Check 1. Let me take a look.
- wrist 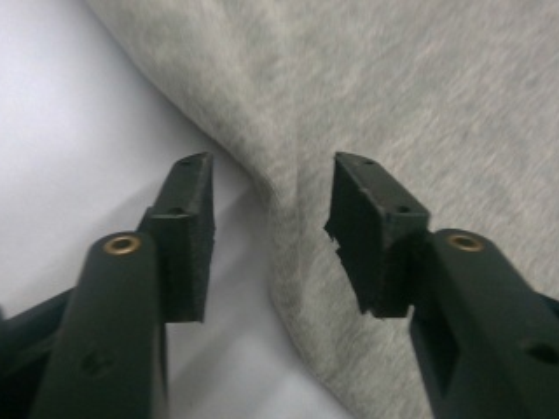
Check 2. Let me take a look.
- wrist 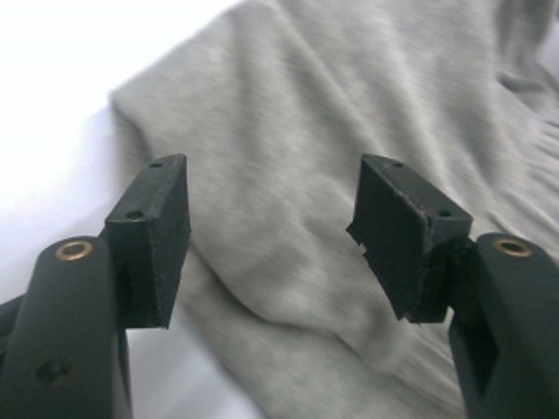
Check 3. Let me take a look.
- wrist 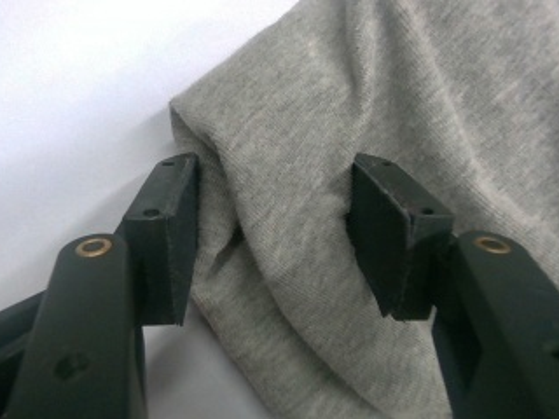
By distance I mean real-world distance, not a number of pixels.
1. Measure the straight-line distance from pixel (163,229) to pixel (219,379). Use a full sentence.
The direct distance between pixel (163,229) and pixel (219,379) works out to 4.7 cm.
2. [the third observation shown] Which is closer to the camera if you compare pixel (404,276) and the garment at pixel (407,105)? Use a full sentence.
Between pixel (404,276) and the garment at pixel (407,105), the one more in the foreground is pixel (404,276).
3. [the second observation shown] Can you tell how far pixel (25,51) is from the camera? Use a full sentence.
The camera sees pixel (25,51) at a depth of 14.2 cm.
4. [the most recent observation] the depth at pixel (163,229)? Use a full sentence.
The distance from the camera to pixel (163,229) is 7.3 cm.
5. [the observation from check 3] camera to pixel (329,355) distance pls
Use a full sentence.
The distance from the camera to pixel (329,355) is 9.5 cm.
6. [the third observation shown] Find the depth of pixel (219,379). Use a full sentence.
The camera sees pixel (219,379) at a depth of 9.6 cm.
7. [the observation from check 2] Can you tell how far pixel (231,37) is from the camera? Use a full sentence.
The depth of pixel (231,37) is 16.9 cm.
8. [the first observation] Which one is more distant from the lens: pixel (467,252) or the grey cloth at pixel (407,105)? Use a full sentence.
Of pixel (467,252) and the grey cloth at pixel (407,105), the one with the larger depth is the grey cloth at pixel (407,105).
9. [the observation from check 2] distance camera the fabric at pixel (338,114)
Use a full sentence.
The distance from the camera to the fabric at pixel (338,114) is 17.0 cm.
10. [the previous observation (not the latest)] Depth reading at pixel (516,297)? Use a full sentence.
Pixel (516,297) sits 6.3 cm from the camera.
